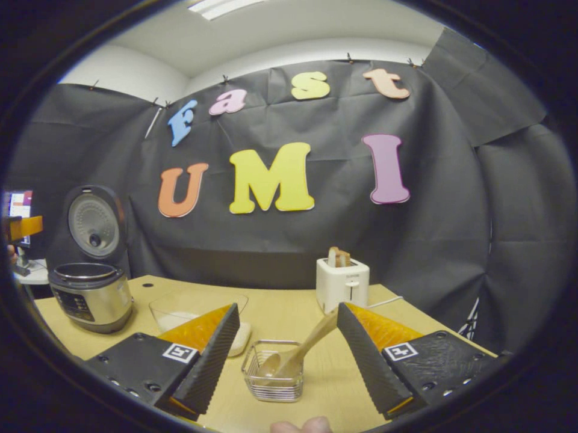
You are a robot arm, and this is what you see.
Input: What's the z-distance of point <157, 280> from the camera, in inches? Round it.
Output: 29 inches
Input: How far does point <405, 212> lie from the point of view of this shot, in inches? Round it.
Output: 25 inches
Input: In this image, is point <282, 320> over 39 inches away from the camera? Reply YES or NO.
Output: NO
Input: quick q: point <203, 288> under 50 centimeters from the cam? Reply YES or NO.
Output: NO
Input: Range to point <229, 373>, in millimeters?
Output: 219 millimeters
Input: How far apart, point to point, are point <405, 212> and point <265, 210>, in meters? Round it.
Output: 0.53 meters
